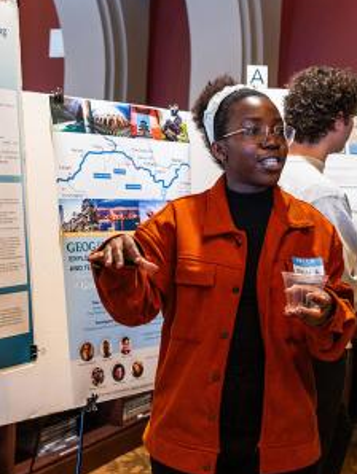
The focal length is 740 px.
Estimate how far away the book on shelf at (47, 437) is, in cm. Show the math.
Endpoints: (17, 443), (77, 429)
Real span: about 24.1 cm
Span in the image = sqrt((77 - 17)^2 + (443 - 429)^2) = 62 px
Distance from the camera = focal length * real span / span in the image = 740 * 24.1 / 62 = 287.6 cm
